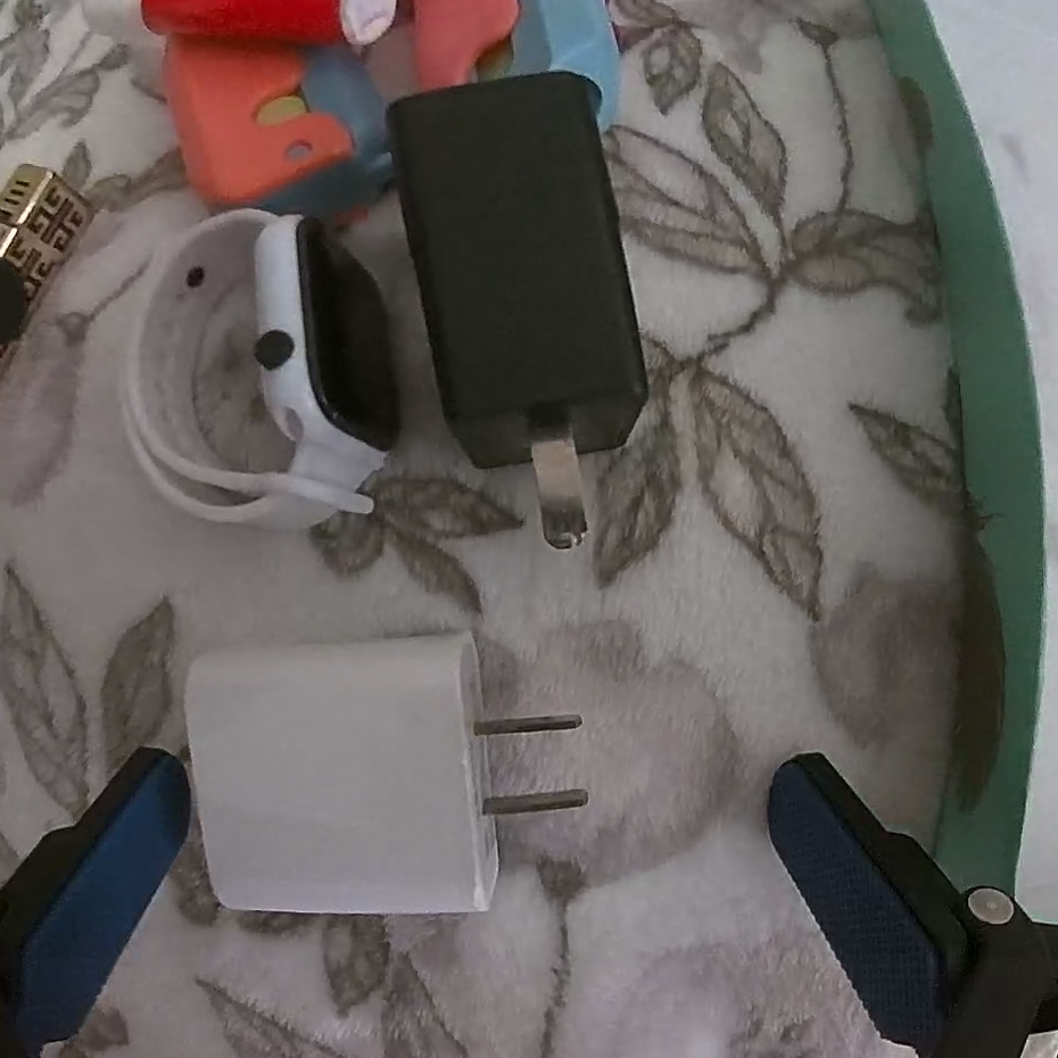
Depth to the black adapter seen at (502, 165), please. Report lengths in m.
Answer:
0.081 metres.
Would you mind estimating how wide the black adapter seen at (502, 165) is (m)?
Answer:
0.025 metres.
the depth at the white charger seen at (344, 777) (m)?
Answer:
0.090 metres.
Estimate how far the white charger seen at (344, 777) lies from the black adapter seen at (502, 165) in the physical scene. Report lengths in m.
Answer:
0.084 metres.
